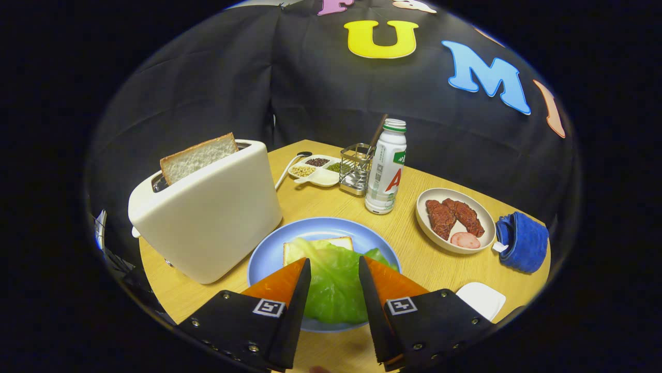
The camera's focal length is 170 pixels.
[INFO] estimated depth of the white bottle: 282mm
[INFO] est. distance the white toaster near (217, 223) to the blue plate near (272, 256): 102mm
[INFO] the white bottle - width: 56mm
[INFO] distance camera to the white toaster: 171mm
